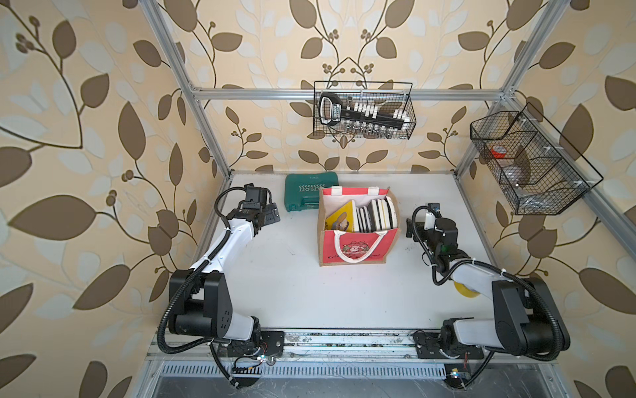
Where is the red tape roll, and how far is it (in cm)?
(498, 151), 81.8 cm
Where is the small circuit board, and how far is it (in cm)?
(458, 375), 70.6 cm
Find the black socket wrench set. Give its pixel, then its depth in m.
(359, 119), 0.866 m
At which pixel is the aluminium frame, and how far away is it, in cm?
(613, 215), 55.9 cm
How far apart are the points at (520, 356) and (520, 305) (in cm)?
8.3
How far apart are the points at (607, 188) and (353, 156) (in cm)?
82.9
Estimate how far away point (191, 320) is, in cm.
43.7
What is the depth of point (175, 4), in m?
0.741
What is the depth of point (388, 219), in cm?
81.7
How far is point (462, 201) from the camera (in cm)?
110.9
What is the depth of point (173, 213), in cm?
86.2
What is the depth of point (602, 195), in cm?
59.5
